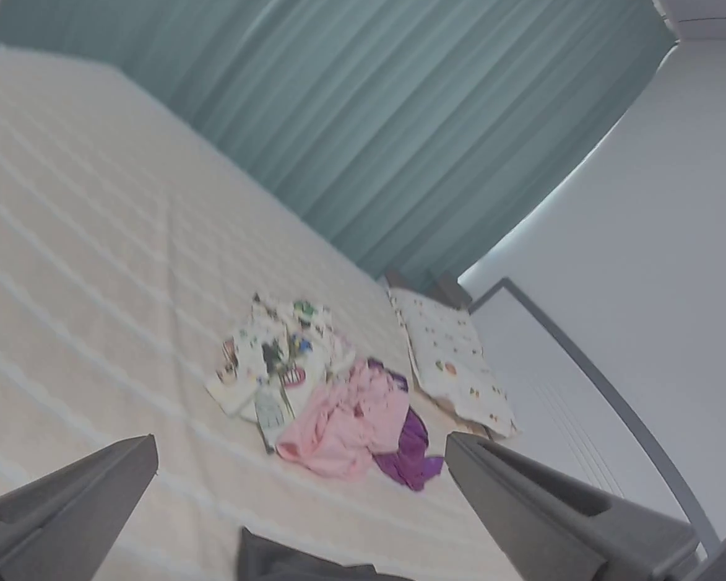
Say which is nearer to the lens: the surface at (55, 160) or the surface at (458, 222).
the surface at (55, 160)
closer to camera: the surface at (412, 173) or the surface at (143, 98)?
the surface at (143, 98)
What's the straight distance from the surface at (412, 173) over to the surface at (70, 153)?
58 in
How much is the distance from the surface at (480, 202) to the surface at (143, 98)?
66 in
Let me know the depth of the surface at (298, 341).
19 in
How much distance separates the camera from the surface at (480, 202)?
68 in
